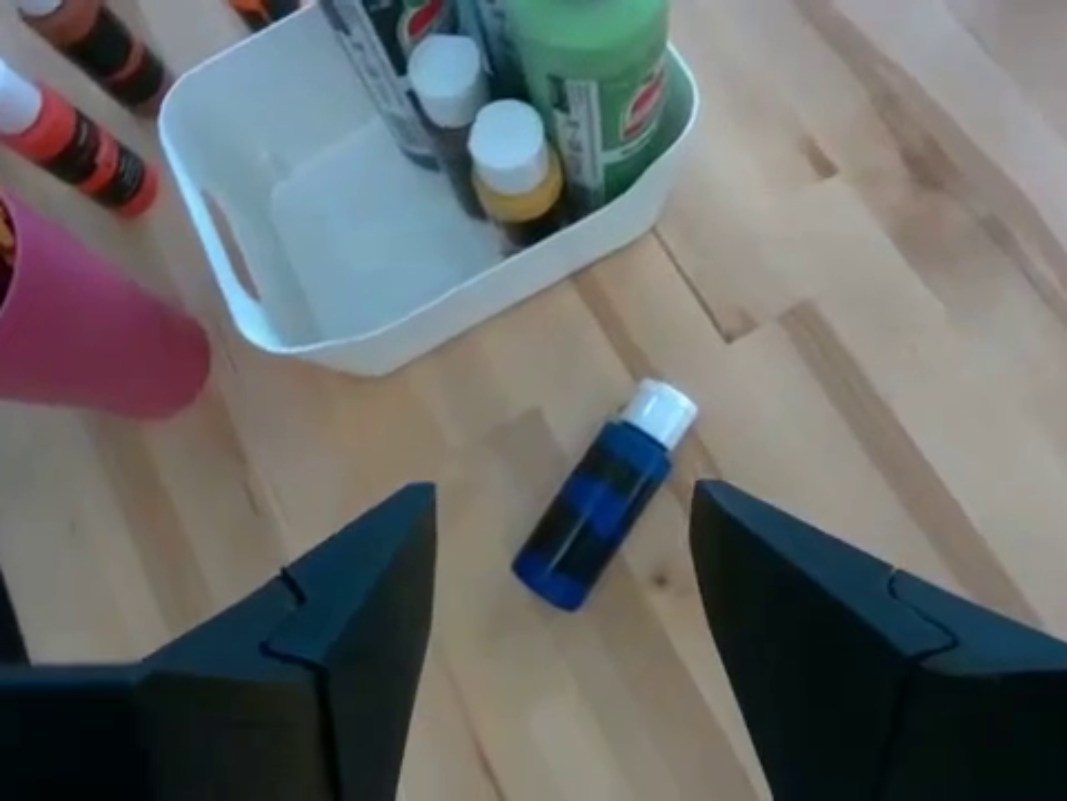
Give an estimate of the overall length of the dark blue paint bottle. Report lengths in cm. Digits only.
10.1

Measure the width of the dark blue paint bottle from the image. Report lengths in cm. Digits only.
3.1

